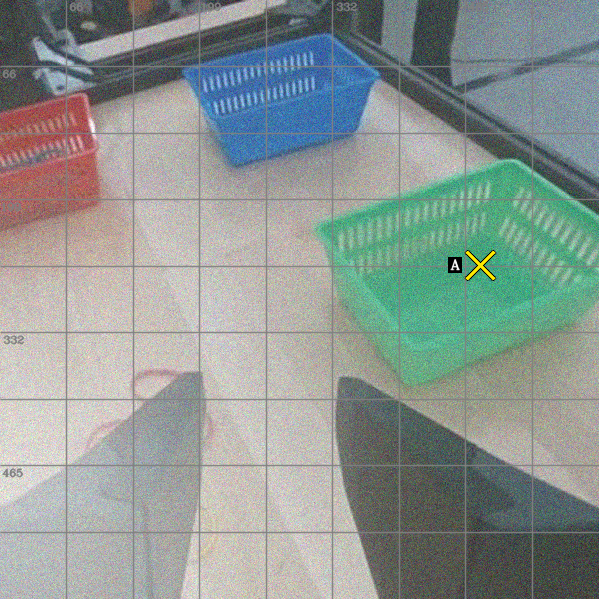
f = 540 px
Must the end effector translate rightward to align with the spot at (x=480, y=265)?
yes
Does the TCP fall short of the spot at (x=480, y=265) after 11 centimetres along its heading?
yes
